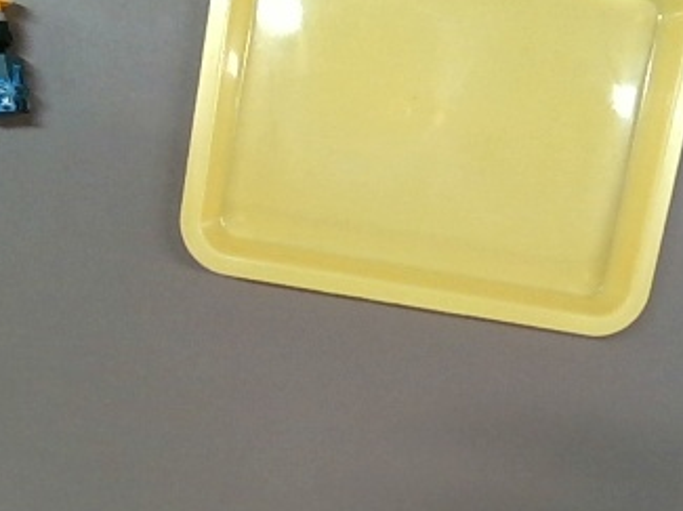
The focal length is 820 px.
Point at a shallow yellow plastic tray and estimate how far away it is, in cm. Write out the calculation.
Pixel: (446, 95)
Endpoints: (203, 68), (680, 150)
Apparent size = √((680 - 203)² + (150 - 68)²) = 484 px
Actual size ≈ 33.3 cm
Depth = focal length · actual size / apparent size = 820 · 33.3 / 484 = 56.4 cm
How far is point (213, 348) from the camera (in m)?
0.600
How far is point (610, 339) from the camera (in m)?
0.605
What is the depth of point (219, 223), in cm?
58.4
